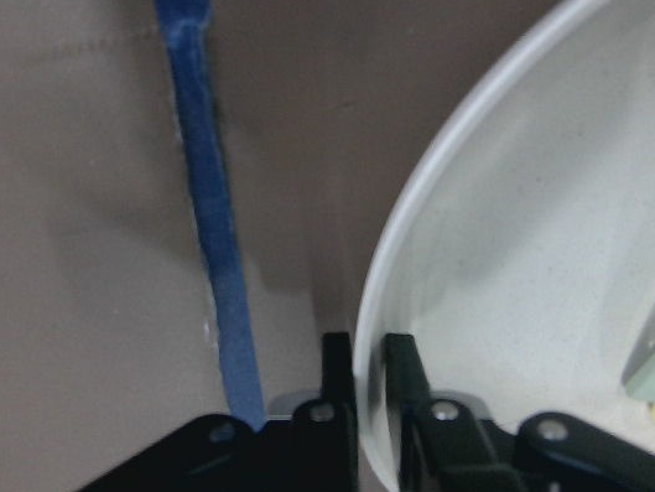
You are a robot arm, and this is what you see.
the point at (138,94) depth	11.4 cm.
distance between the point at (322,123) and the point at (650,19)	7.7 cm.
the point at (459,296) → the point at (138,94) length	9.9 cm.
